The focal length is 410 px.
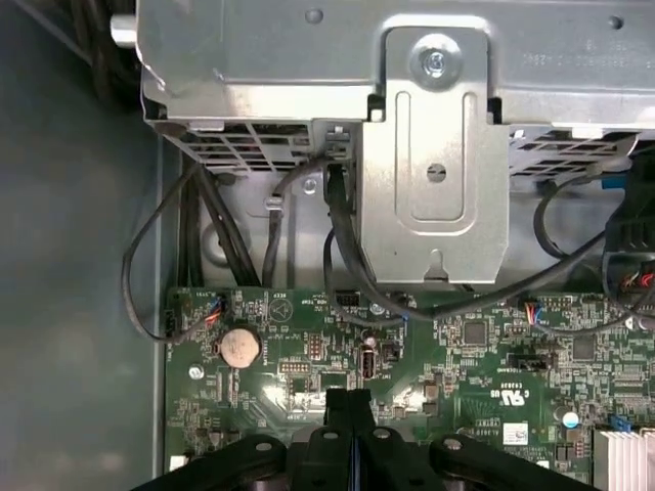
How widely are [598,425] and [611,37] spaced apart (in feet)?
0.62

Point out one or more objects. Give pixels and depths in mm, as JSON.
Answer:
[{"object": "green motherboard", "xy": [481, 369], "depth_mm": 213}, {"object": "grey drive cage", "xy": [430, 153], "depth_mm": 132}, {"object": "coin battery", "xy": [237, 347], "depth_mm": 206}]

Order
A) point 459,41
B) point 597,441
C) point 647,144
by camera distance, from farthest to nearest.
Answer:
point 597,441, point 647,144, point 459,41

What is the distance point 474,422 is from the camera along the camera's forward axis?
0.697ft

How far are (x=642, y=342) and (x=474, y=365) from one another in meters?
0.09

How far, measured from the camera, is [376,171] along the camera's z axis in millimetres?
132

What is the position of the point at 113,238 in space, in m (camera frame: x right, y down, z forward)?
(-0.086, -0.005, 0.163)

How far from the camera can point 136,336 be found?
18.5 centimetres

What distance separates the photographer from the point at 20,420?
0.366 feet

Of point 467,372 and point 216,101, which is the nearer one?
point 216,101

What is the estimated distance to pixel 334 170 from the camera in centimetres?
15.4

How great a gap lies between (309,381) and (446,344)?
2.93 inches

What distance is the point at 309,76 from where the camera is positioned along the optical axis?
0.438 feet

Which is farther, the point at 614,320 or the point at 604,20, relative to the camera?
the point at 614,320

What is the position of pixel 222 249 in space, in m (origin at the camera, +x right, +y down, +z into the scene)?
(-0.056, -0.001, 0.223)

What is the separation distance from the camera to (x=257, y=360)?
0.21 meters

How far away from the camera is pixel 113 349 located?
0.539 ft

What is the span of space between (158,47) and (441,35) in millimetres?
94
